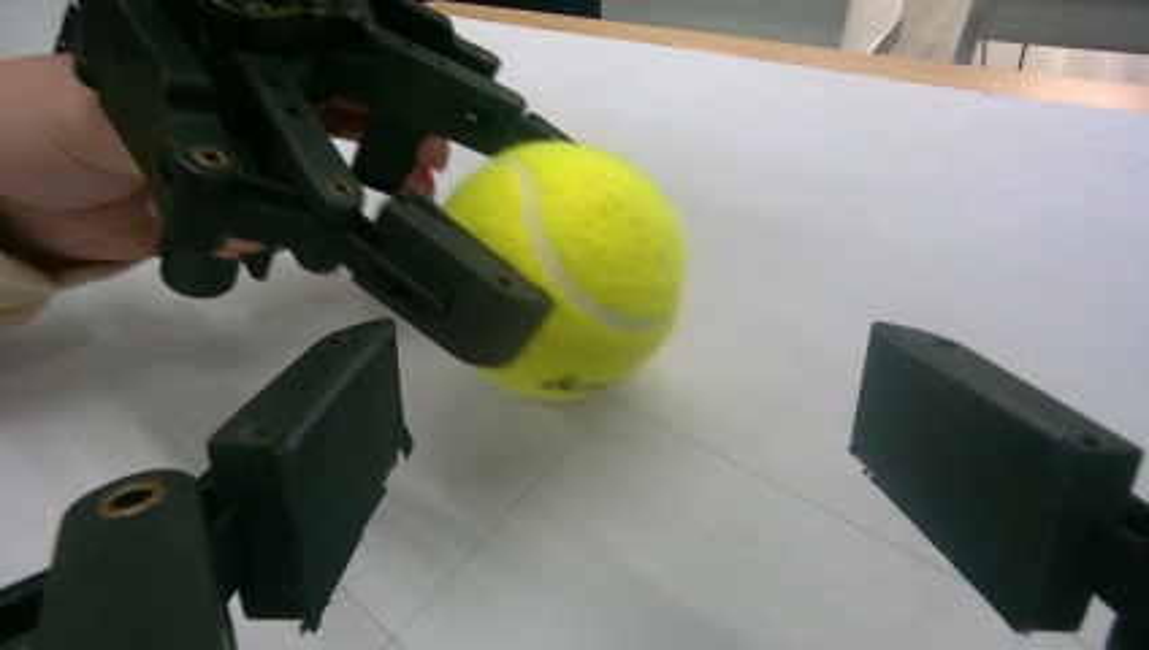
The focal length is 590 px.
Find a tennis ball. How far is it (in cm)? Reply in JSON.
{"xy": [567, 212], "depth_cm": 13.7}
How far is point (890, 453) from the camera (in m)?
0.088
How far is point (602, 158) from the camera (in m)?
0.149
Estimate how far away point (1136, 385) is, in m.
0.178
